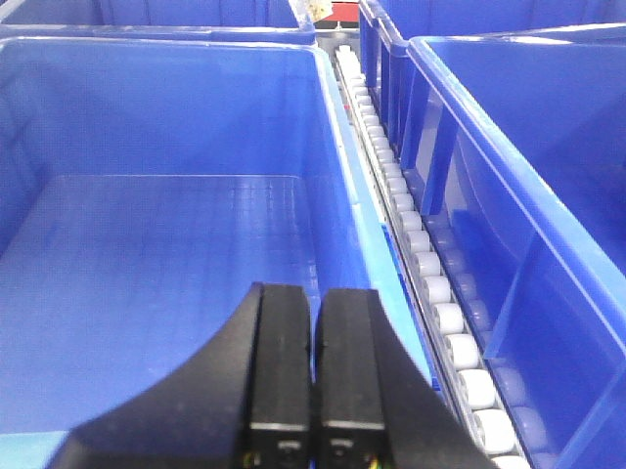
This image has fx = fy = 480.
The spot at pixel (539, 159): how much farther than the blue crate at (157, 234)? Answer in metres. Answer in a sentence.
From the camera, the spot at pixel (539, 159) is more distant than the blue crate at (157, 234) by 0.139 m.
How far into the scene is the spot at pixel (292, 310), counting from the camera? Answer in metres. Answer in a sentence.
The distance between the lens and the spot at pixel (292, 310) is 0.112 m.
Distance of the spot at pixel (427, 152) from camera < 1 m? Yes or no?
Yes
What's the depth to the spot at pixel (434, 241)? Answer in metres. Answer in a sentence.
In camera coordinates, the spot at pixel (434, 241) has a depth of 0.529 m.
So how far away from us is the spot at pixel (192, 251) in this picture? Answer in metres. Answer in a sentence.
The depth at the spot at pixel (192, 251) is 0.482 m.
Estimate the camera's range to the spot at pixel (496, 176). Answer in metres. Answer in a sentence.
Looking through the camera, the spot at pixel (496, 176) is about 0.363 m away.
